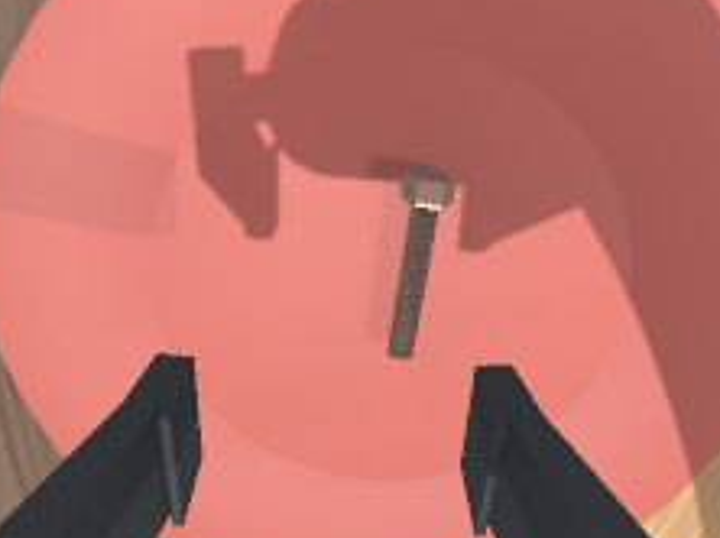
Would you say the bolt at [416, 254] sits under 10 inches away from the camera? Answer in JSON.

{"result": true}

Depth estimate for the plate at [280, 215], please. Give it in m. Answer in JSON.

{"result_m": 0.197}

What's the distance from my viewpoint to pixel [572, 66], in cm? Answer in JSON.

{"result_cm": 17.4}

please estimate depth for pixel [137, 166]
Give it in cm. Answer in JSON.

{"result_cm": 18.9}

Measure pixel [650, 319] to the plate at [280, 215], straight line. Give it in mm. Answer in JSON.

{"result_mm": 116}

